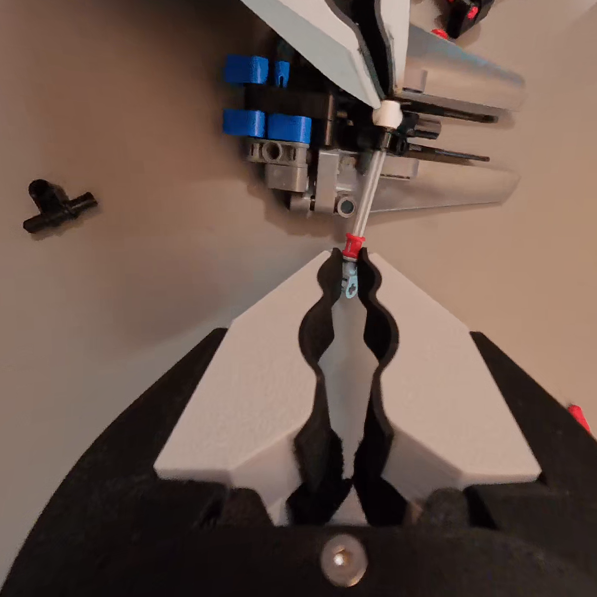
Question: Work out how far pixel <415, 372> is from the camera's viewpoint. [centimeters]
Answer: 8.0 centimeters.

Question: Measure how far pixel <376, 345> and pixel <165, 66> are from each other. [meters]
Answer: 0.131 meters.

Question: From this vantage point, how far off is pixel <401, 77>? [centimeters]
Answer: 12.1 centimeters.

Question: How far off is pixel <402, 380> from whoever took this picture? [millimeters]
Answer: 78 millimeters.

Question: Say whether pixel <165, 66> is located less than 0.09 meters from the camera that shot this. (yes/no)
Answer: No.

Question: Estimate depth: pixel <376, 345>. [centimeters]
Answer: 10.5 centimeters.

